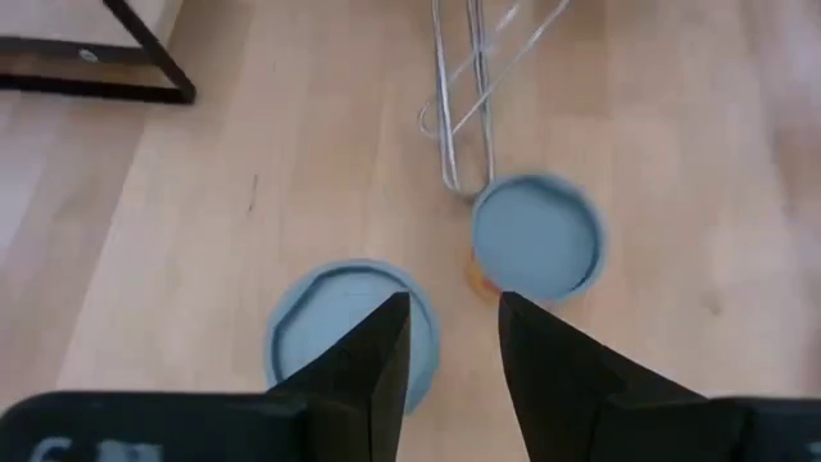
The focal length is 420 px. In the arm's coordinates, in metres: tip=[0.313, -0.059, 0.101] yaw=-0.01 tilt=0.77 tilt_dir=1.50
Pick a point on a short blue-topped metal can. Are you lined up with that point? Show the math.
Short blue-topped metal can: pixel (323, 317)
Going straight down, the gripper lands at: (435, 341)
Offset right in the image ≈ -0.042 m
Offset up in the image ≈ 0.009 m
Image right, in the arm's axes = (cos(yaw), sin(yaw)) = (cos(-0.01), sin(-0.01)) = (1.000, -0.010)
Image up, in the arm's axes = (-sin(yaw), cos(yaw)) = (0.010, 1.000)
Move = offset right × image right + offset up × image up = -0.042 × (1.000, -0.010) + 0.009 × (0.010, 1.000) = (-0.042, 0.009) m
Goal = tip + move = (0.313, -0.059) + (-0.042, 0.009) = (0.271, -0.050) m
Length of the move = √((-0.042)² + 0.009²) = 0.043 m
Lined up (within 0.02 m)? 0.043 ≥ 0.02, so no
